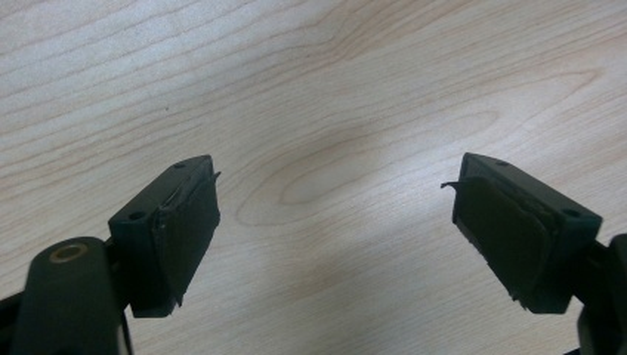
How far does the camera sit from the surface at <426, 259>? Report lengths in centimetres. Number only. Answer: 15
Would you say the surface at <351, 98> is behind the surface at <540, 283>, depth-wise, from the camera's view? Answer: yes
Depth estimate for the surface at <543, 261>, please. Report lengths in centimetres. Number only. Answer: 7
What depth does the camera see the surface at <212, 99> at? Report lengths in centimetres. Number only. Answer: 14
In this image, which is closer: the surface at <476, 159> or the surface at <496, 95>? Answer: surface at <476, 159>
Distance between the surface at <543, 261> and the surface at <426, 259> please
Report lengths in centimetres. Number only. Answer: 9
